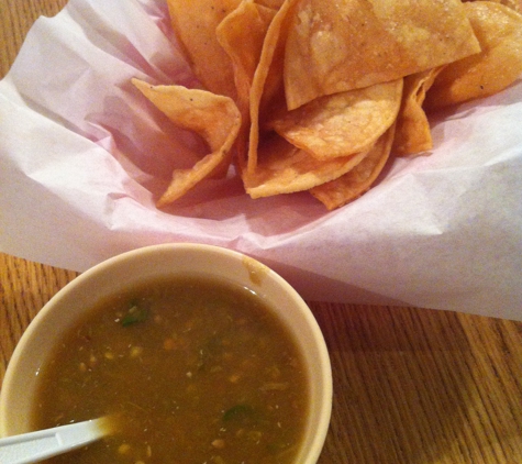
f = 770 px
In this image, the depth of the tortilla chip at (x=342, y=120) is roughly 13.2 inches.
